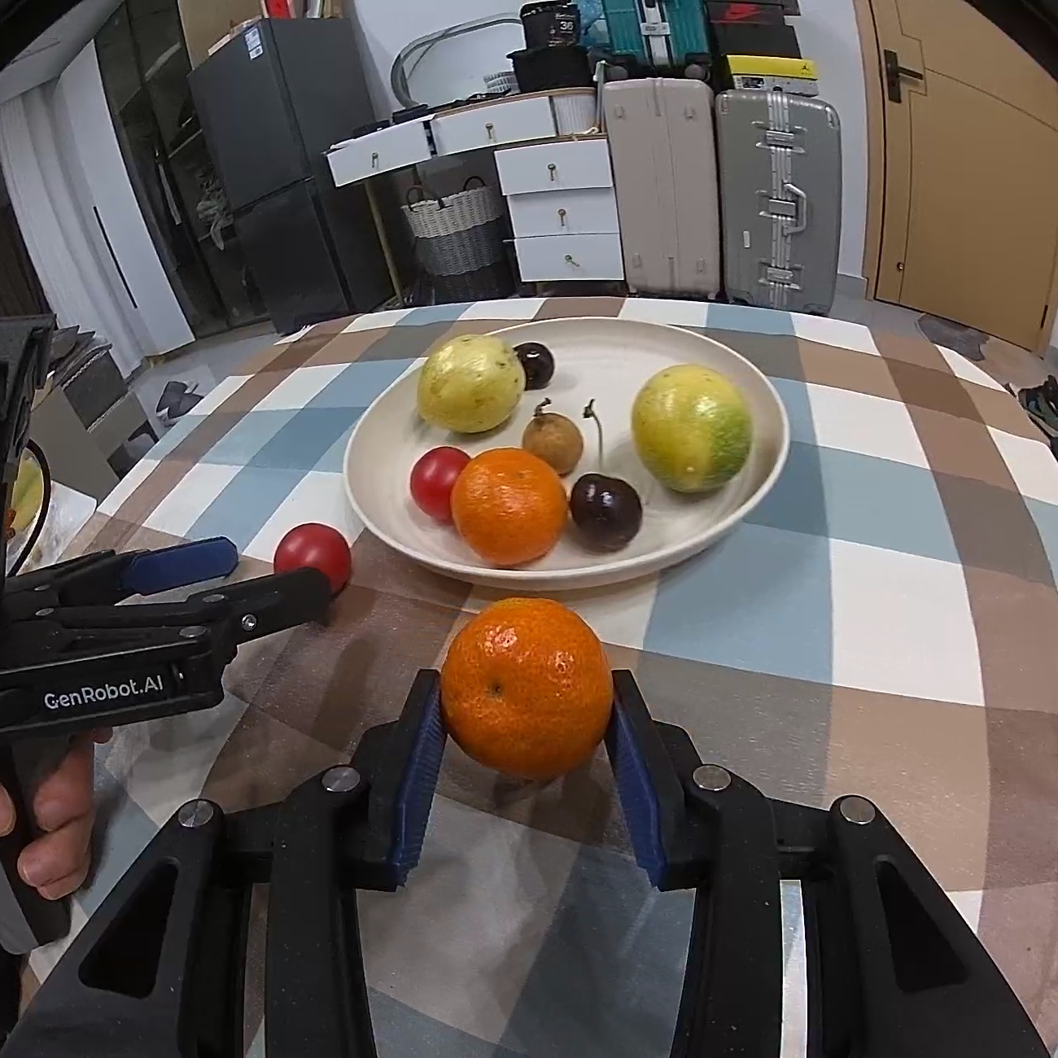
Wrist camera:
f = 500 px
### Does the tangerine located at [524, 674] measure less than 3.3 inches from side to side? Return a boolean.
True

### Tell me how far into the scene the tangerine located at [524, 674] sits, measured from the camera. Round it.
The camera is 4 inches from the tangerine located at [524, 674].

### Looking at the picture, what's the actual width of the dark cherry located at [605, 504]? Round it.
Probably around 1 inch.

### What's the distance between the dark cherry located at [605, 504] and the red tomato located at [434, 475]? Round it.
They're about 3 inches apart.

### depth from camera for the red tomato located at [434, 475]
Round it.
Roughly 7 inches from the viewpoint.

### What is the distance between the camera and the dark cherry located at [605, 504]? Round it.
Around 7 inches.

